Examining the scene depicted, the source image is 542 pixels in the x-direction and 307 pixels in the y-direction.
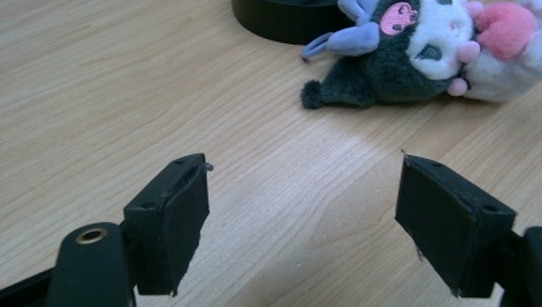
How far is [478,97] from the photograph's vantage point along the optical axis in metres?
0.17

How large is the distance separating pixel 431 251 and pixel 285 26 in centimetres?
18.8

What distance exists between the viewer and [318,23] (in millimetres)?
211

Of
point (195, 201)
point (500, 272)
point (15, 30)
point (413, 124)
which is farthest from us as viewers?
point (15, 30)

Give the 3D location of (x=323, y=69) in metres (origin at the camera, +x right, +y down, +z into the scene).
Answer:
(0.038, -0.060, 0.209)

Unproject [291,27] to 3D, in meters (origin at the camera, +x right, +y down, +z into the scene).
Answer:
(0.015, -0.094, 0.218)

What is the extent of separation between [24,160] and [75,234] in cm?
15.7

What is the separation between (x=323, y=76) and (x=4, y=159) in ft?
0.69

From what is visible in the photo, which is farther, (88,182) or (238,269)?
(88,182)

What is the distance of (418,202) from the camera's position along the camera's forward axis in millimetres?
86

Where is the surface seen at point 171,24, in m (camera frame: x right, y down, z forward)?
(-0.088, -0.114, 0.261)

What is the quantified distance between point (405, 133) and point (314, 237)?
0.275 feet

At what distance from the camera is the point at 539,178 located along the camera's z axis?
14.5 centimetres

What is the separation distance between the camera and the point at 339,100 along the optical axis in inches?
6.92

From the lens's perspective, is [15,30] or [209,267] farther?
[15,30]

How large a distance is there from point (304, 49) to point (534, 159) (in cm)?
15.4

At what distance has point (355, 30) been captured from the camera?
162mm

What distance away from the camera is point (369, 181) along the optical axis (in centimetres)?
15.3

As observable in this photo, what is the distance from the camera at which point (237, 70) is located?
0.707ft

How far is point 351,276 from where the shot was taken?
0.413ft

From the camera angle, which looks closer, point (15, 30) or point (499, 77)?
point (499, 77)

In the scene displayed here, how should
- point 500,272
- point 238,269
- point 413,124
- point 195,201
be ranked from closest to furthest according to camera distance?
point 500,272
point 195,201
point 238,269
point 413,124
